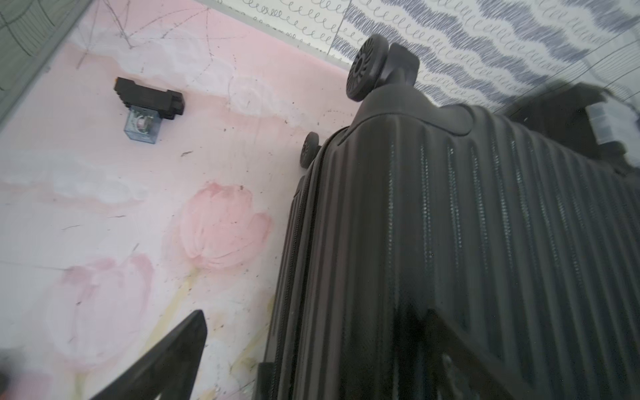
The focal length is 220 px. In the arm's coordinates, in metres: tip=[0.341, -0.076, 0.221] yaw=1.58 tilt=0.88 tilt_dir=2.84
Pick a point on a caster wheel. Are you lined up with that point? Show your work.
Caster wheel: at (367, 65)
Where the gripper would land, going straight down: (260, 297)
Error right in the image ≈ 0.041 m
Error up in the image ≈ 0.154 m
Image right, in the arm's axes = (cos(yaw), sin(yaw)) = (cos(1.58), sin(1.58)) = (-0.009, 1.000)
Image up, in the arm's axes = (-sin(yaw), cos(yaw)) = (-1.000, -0.009)
Move = error right × image right + error up × image up = 0.041 × (-0.009, 1.000) + 0.154 × (-1.000, -0.009) = (-0.154, 0.040) m
Target = tip + move = (0.341, -0.076) + (-0.154, 0.040) = (0.187, -0.036) m
Length of the move = √((-0.154)² + 0.040²) = 0.159 m
Lined up (within 0.02 m)? 0.159 ≥ 0.02, so no
